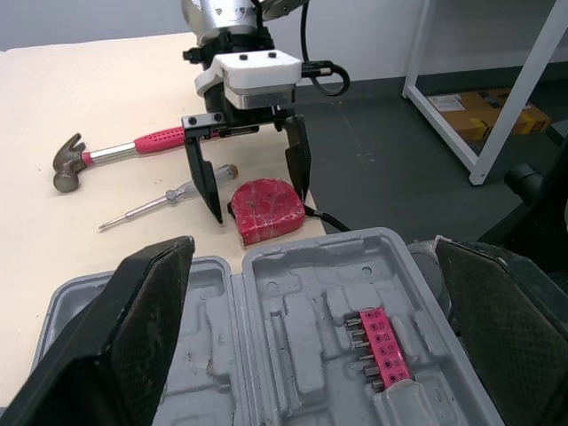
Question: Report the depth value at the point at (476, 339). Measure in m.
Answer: 0.082

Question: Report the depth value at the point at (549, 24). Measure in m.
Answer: 0.991

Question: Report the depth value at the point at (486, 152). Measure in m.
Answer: 1.312

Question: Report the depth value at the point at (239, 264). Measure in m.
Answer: 0.273

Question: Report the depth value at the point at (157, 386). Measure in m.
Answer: 0.072

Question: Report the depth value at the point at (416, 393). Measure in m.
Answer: 0.189

